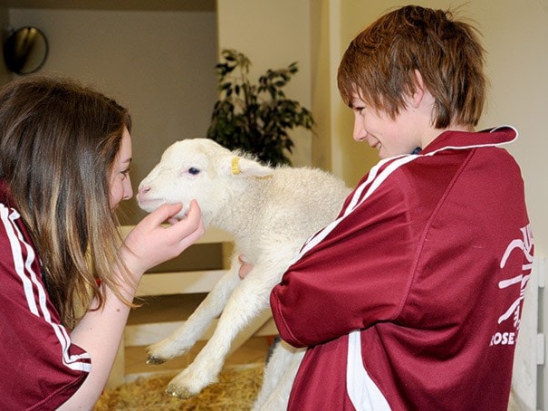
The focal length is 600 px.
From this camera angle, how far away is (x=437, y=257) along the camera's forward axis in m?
0.94

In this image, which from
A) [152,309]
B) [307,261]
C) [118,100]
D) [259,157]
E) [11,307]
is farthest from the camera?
[152,309]

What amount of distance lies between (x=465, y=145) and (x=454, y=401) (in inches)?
17.2

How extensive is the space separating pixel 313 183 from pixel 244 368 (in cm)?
167

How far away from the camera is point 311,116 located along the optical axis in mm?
4263

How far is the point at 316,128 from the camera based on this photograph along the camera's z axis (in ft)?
14.7

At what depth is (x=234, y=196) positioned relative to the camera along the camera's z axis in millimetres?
1626

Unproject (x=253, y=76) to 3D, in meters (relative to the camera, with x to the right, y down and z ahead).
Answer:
(-0.16, -0.98, 4.52)

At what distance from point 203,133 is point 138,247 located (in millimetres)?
5442

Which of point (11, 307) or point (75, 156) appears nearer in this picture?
point (11, 307)

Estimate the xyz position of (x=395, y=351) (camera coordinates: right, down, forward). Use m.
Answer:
(0.20, 0.25, 1.01)

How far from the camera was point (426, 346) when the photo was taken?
99cm

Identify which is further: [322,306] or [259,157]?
[259,157]

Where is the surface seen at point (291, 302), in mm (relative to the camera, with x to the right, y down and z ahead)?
(31, 174, 1069)

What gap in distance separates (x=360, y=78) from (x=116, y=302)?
2.10 ft

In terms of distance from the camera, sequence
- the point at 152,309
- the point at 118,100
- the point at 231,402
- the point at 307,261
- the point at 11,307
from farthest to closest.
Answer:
the point at 152,309 > the point at 231,402 > the point at 118,100 > the point at 307,261 > the point at 11,307

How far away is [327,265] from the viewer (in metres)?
1.02

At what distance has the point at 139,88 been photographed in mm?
6383

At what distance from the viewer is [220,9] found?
449 centimetres

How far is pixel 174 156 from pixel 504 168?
33.8 inches

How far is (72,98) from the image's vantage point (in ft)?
3.69

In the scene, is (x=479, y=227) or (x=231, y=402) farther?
(x=231, y=402)

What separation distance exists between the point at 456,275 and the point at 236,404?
176 cm
